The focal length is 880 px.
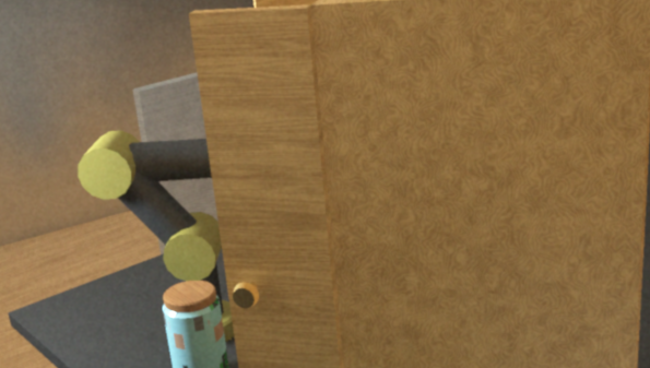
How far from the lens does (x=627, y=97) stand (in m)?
0.792

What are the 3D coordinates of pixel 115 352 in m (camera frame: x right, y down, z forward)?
(-0.336, 0.269, 1.398)

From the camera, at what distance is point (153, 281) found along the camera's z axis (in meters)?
1.630

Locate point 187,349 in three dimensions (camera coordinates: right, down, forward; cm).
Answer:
(-19.4, 23.4, 123.3)

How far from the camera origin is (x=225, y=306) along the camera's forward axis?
1.438m

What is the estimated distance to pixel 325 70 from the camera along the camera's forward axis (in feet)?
2.739

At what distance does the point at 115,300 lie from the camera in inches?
61.70

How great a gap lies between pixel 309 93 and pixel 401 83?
8.7 cm

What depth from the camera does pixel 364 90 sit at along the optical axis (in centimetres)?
83.5

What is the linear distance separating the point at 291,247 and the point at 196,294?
37.4 cm

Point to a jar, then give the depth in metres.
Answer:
(196, 336), 1.226 metres

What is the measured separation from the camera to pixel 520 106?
32.00 inches

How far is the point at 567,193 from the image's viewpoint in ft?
2.737
